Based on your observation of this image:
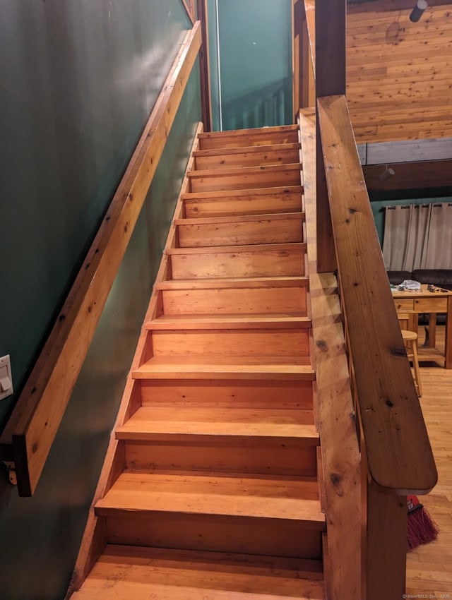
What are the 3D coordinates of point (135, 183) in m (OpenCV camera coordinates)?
(-0.41, -0.54, 1.65)

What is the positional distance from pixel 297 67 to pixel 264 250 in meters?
3.06

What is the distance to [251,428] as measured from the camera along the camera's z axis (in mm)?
1469

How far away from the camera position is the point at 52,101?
3.89ft

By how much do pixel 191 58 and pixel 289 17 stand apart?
2.57 meters

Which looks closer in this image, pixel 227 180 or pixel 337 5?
pixel 337 5

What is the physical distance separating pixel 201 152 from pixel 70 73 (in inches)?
82.6

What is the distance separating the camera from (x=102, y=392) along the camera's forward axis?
4.79ft

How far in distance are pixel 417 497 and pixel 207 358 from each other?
1320 mm

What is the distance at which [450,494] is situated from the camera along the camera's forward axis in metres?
1.90

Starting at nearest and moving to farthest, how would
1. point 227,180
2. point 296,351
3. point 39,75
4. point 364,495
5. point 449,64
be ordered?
point 364,495 < point 39,75 < point 296,351 < point 227,180 < point 449,64

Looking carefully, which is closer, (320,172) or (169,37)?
(320,172)

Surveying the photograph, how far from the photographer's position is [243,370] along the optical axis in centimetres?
160

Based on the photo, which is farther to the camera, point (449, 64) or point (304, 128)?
point (449, 64)

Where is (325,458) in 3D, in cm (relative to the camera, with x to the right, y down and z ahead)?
(35, 56, 128)

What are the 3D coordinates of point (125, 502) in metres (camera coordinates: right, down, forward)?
(-0.37, 0.75, 1.33)

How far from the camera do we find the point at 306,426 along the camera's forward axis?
1459mm

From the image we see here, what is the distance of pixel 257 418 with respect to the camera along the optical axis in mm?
1550

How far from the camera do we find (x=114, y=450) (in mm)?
1478

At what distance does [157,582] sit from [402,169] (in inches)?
171

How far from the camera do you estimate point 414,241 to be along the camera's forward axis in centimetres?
650

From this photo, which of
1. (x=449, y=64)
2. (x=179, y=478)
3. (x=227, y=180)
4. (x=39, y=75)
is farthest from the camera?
(x=449, y=64)

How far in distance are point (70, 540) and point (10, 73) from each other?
1.45 metres
